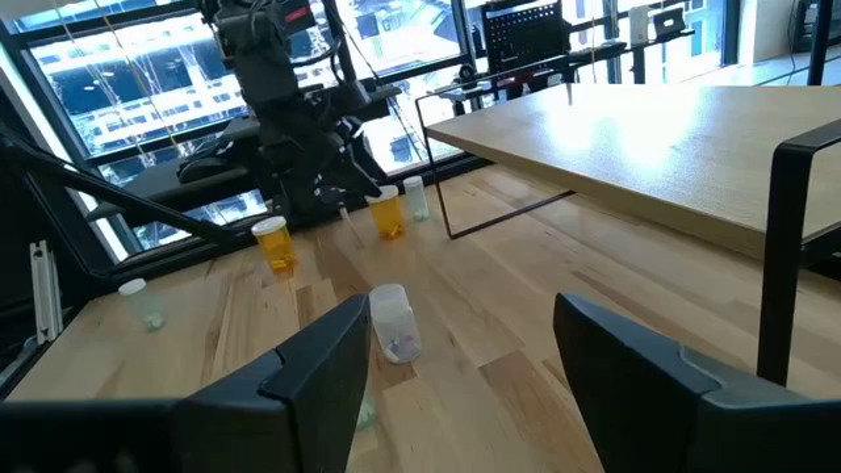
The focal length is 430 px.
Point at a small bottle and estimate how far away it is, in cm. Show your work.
Pixel: (418, 208)
Edge pixels: (412, 178), (422, 220)
Apparent span = √((422 − 412)² + (220 − 178)²) = 43 px
Actual span ≈ 6.4 cm
Depth = focal length × actual span ÷ apparent span = 430 × 6.4 ÷ 43 = 64.0 cm
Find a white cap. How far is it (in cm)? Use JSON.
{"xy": [272, 224], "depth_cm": 56.3}
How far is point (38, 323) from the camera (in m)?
0.558
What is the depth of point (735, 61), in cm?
363.8
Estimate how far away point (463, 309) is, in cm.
40.2
